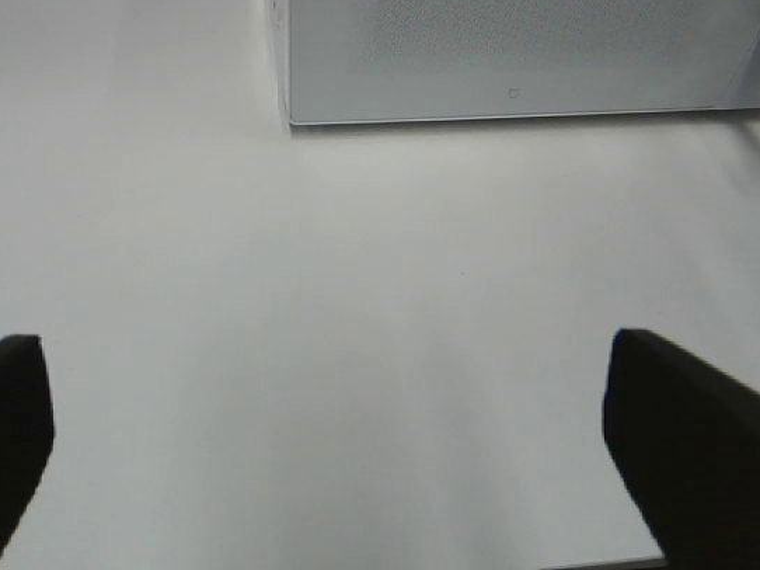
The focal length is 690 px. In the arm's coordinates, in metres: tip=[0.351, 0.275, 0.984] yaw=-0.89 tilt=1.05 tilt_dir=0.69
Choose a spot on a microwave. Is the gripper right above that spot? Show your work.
Microwave: at (421, 7)
Where the gripper would land: below the image
Gap right in the image ≈ 0.062 m
Gap up in the image ≈ 0.337 m
Image right, in the arm's axes = (cos(yaw), sin(yaw)) = (cos(-0.89), sin(-0.89)) = (0.629, -0.777)
Image up, in the arm's axes = (-sin(yaw), cos(yaw)) = (0.777, 0.629)
Move = gap right · image right + gap up · image up = 0.062 · (0.629, -0.777) + 0.337 · (0.777, 0.629) = (0.301, 0.164) m
Target = tip + move = (0.351, 0.275) + (0.301, 0.164) = (0.652, 0.439) m
Length of the move = √(0.301² + 0.164²) = 0.343 m
Lined up (within 0.02 m)? 0.343 ≥ 0.02, so no
